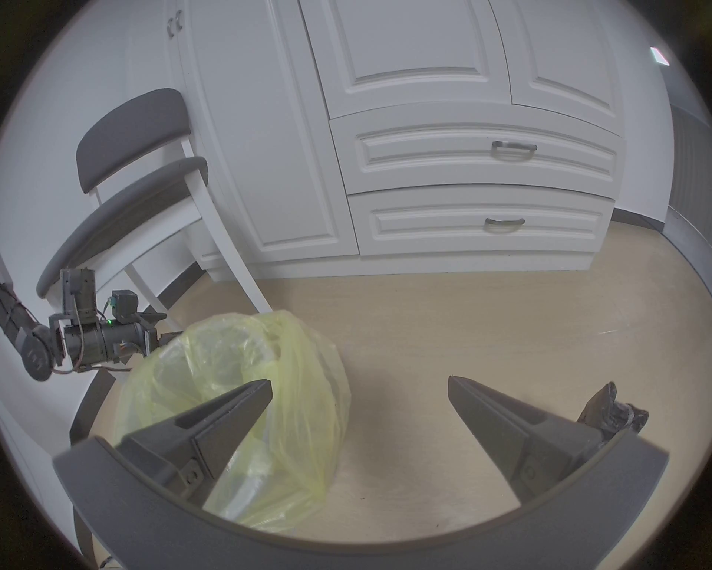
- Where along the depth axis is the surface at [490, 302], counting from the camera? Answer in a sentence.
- The surface at [490, 302] has a depth from the camera of 0.429 metres.
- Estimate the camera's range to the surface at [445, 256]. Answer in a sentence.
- Relative to the camera, the surface at [445, 256] sits at a depth of 0.515 metres.
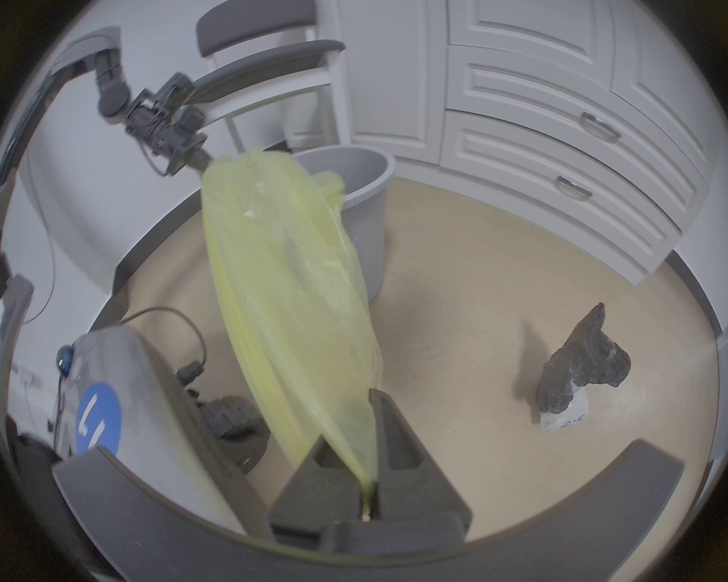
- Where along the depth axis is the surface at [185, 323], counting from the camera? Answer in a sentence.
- The surface at [185, 323] has a depth from the camera of 0.403 metres.
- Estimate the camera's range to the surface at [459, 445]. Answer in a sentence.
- Relative to the camera, the surface at [459, 445] sits at a depth of 0.227 metres.
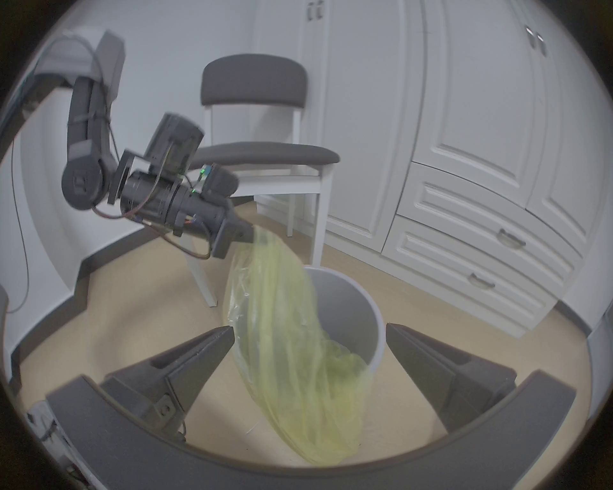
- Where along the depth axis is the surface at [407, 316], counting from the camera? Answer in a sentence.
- The surface at [407, 316] has a depth from the camera of 0.491 metres.
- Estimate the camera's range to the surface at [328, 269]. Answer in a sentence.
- Relative to the camera, the surface at [328, 269] sits at a depth of 0.315 metres.
